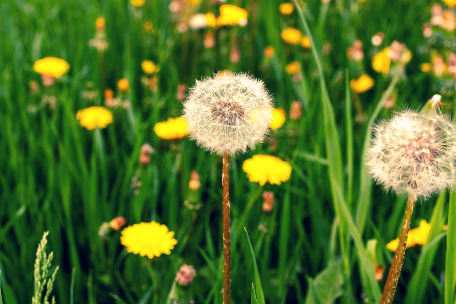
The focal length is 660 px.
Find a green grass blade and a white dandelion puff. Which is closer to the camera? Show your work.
Green grass blade: pixel (365, 170), depth ≈ 44.3 cm
White dandelion puff: pixel (228, 113), depth ≈ 35.1 cm
Comparison: 35.1 < 44.3
Closer: white dandelion puff
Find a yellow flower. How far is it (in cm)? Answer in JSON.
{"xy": [148, 239], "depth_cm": 44.0}
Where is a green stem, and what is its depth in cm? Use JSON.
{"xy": [153, 275], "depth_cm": 42.2}
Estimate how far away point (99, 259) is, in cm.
49.7
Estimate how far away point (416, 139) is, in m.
0.327
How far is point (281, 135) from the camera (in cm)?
58.2
